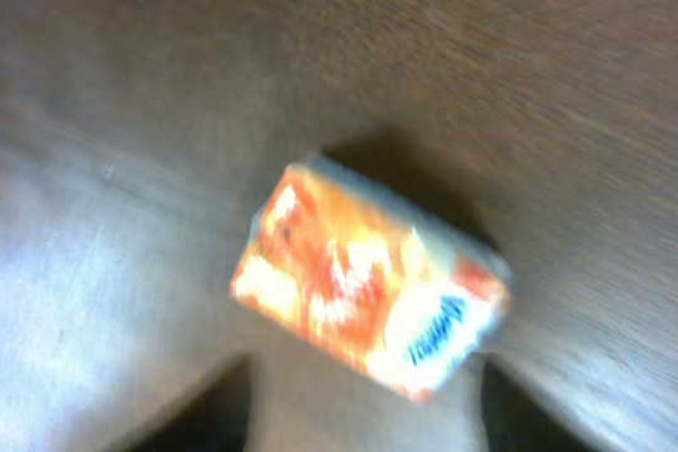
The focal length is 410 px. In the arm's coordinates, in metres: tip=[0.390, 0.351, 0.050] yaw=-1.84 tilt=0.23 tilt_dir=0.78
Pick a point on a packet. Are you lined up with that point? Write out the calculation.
Packet: at (364, 275)
Going straight down, the gripper lands at: (380, 317)
Error right in the picture ≈ -0.005 m
Error up in the picture ≈ 0.012 m
Picture right, in the arm's axes = (cos(yaw), sin(yaw)) = (cos(-1.84), sin(-1.84)) = (-0.266, -0.964)
Picture up, in the arm's axes = (-sin(yaw), cos(yaw)) = (0.964, -0.266)
Move = error right × picture right + error up × picture up = -0.005 × (-0.266, -0.964) + 0.012 × (0.964, -0.266) = (0.013, 0.002) m
Target = tip + move = (0.390, 0.351) + (0.013, 0.002) = (0.403, 0.353) m
Distance to move = √(0.013² + 0.002²) = 0.013 m
Lined up (within 0.02 m)? 0.013 < 0.02, so yes
